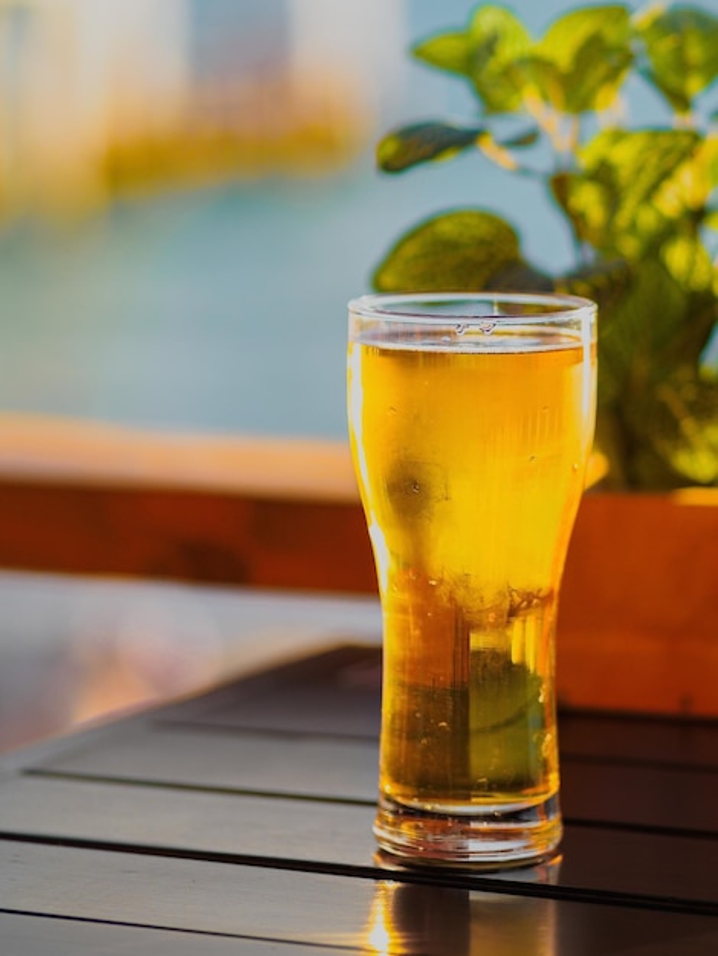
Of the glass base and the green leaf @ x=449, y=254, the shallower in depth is the glass base.
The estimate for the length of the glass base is 0.057 metres.
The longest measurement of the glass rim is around 0.078 metres.
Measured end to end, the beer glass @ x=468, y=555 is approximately 0.176 metres.
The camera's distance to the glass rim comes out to 0.793 metres.
